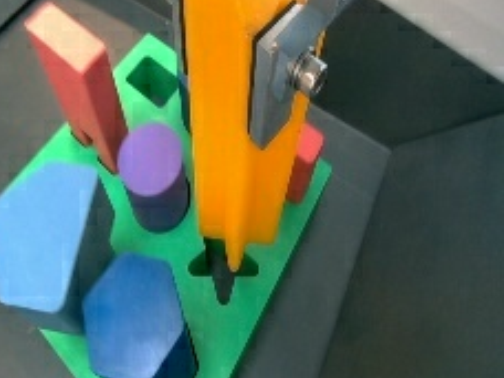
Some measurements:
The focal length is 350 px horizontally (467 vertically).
> Would tapping the paler blue block seen at (45, 237) from the right move it closer to the middle of the image? Format: JSON
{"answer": "no"}
> If paper is unrolled rightward across the image from beyond both, which of the purple cylinder seen at (151, 162) or the paler blue block seen at (45, 237) vanishes under it second? Format: JSON
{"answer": "the purple cylinder"}
